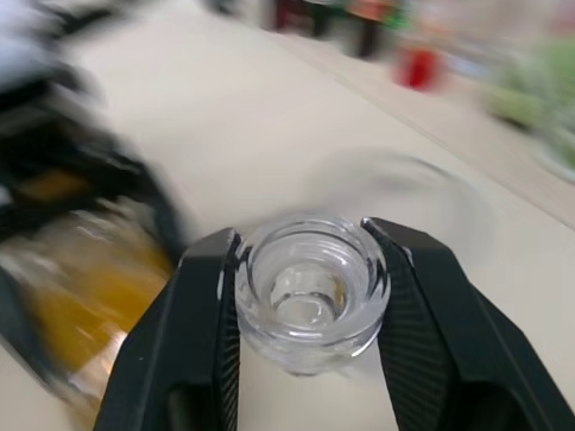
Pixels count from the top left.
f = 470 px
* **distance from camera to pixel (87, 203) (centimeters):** 17.2
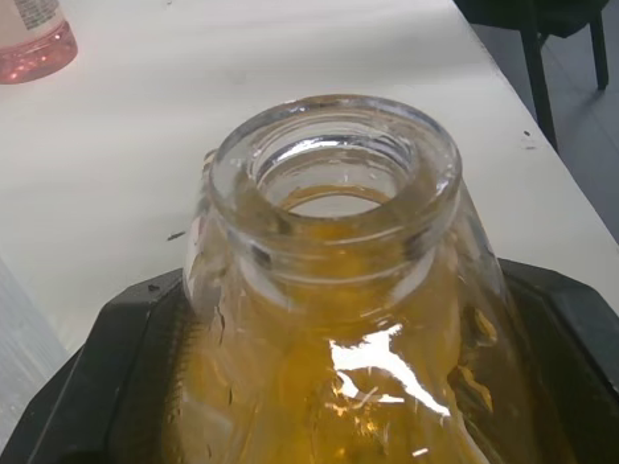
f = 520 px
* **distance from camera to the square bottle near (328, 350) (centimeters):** 6.9
